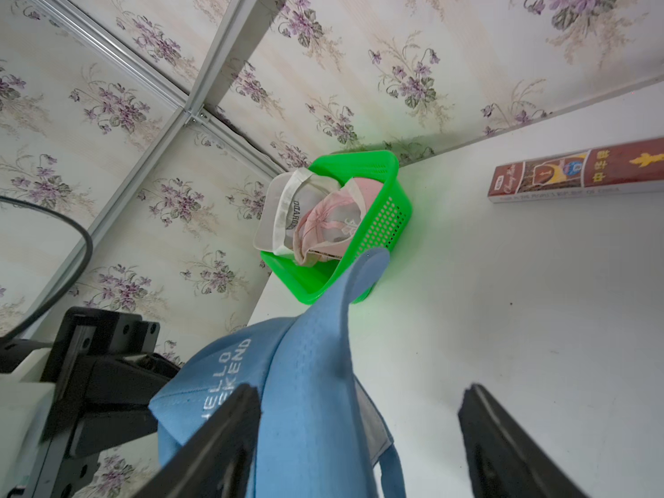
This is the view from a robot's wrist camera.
| end effector tip to the green perforated plastic basket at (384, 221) distance | 39.2 centimetres |
